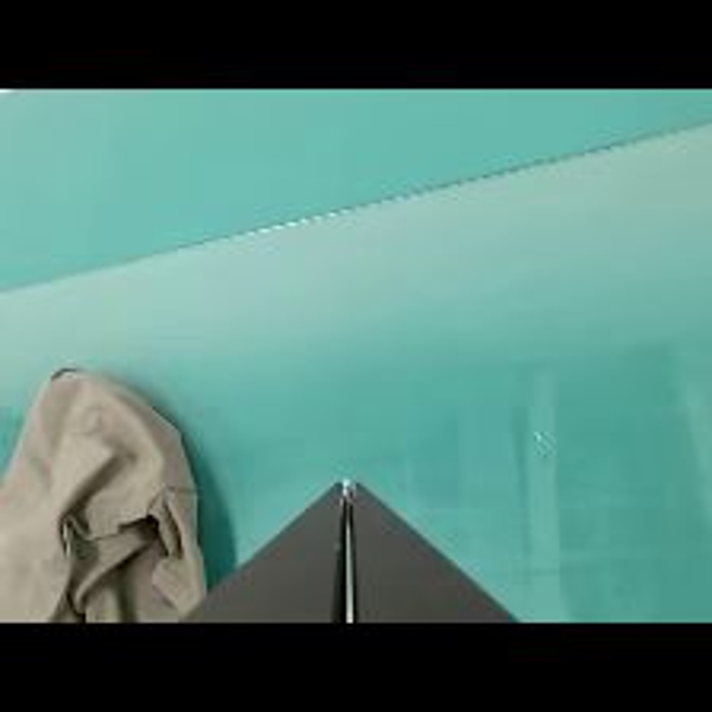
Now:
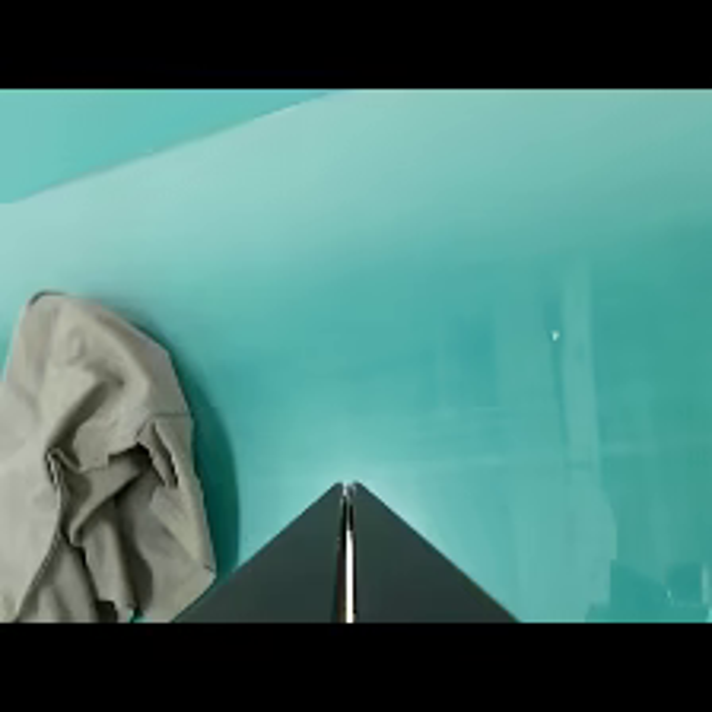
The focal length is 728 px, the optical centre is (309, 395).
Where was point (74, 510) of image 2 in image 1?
[81, 576]
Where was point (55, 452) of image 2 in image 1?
[68, 519]
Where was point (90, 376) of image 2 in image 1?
[106, 449]
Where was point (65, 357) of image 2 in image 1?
[81, 431]
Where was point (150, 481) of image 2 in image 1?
[155, 552]
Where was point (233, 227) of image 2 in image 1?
[249, 323]
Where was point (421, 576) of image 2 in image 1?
on the gripper
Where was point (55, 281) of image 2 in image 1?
[77, 360]
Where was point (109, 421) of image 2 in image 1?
[122, 492]
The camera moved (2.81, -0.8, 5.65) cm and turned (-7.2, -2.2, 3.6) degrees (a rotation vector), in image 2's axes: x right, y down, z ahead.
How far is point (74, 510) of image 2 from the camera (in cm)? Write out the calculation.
Match in image 1: (81, 576)
Lens distortion: small
Corrected for the turn = (81, 576) rotated by (7.2, 2.2, -3.6) degrees = (125, 492)
Disparity in x = 125 - 74 = 51 px
Pixels from centre = 125 - 309 = -184 px
Depth = (focal length * move right - pixels from centre * move ahead) / disparity = (728 * 2.81 - (-184) * 5.65) / 51 = (2045.68 - (-1039.6)) / 51 = 3085.28 / 51 = 60.5 cm
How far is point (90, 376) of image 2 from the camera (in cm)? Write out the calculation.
Match in image 1: (106, 449)
Lens distortion: small
Corrected for the turn = (106, 449) rotated by (7.2, 2.2, -3.6) degrees = (137, 369)
Disparity in x = 137 - 90 = 47 px
Pixels from centre = 137 - 309 = -172 px
Depth = (focal length * move right - pixels from centre * move ahead) / disparity = (728 * 2.81 - (-172) * 5.65) / 47 = (2045.68 - (-971.8)) / 47 = 3017.48 / 47 = 64.2 cm
